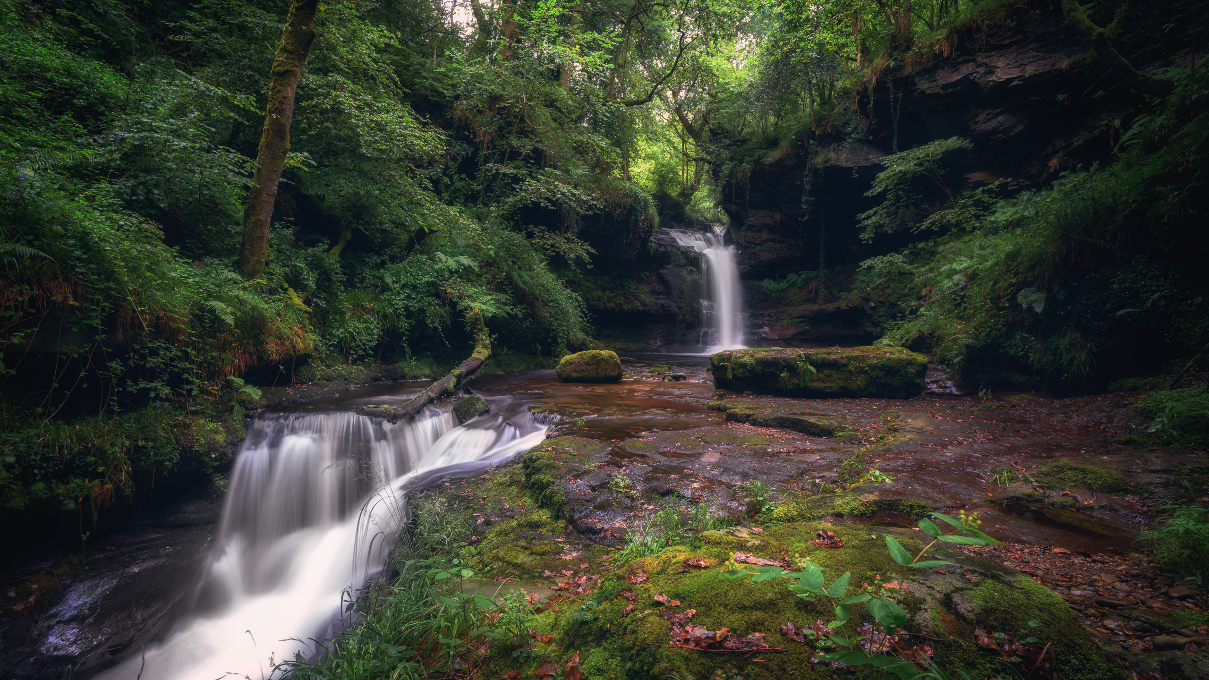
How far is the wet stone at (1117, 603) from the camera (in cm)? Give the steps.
Edges: (1094, 600), (1134, 604)
Real size: about 20.7 cm
Size in pixels = sqrt((1134 - 1094)^2 + (604 - 600)^2) = 40 px
Focal length: about 460 px
Depth = focal length * real size / size in pixels = 460 * 20.7 / 40 = 238.1 cm
